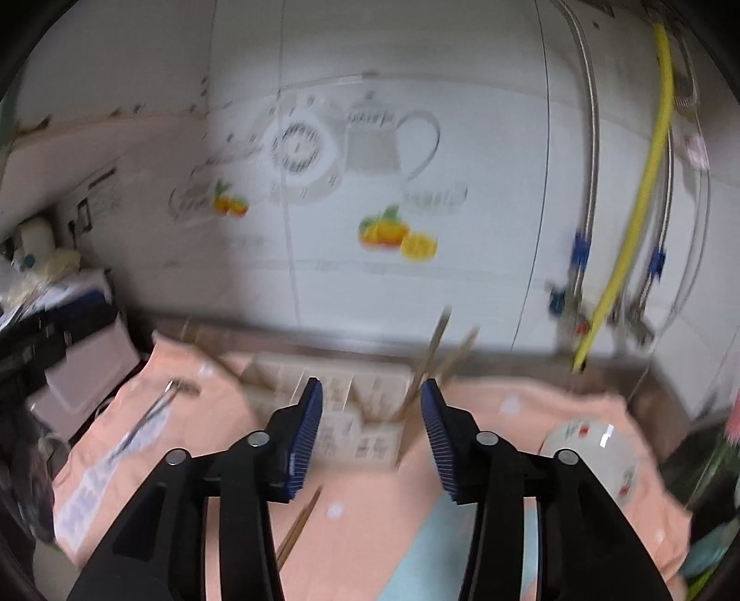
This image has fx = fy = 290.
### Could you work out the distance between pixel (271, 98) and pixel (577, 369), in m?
0.594 m.

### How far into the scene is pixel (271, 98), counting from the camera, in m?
0.273 m.

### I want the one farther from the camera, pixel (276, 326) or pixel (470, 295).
Pixel (276, 326).

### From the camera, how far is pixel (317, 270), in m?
0.391 m.

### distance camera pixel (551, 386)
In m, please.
0.380 m.

